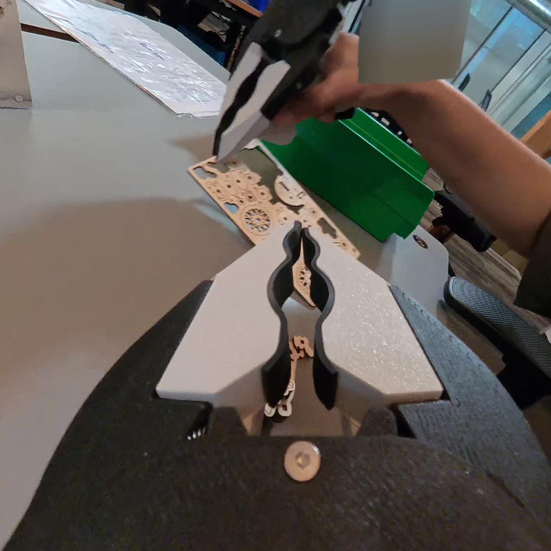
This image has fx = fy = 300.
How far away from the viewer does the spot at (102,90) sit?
~344 millimeters
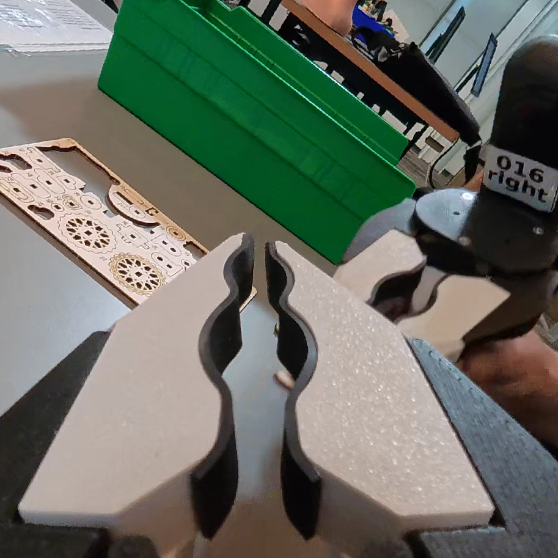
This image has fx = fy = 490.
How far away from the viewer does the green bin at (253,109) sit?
~403 millimeters
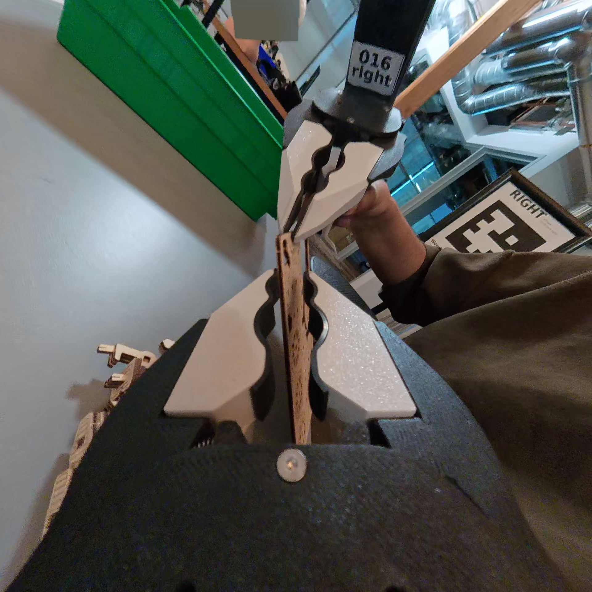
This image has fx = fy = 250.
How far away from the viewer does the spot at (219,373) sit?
~74 millimeters
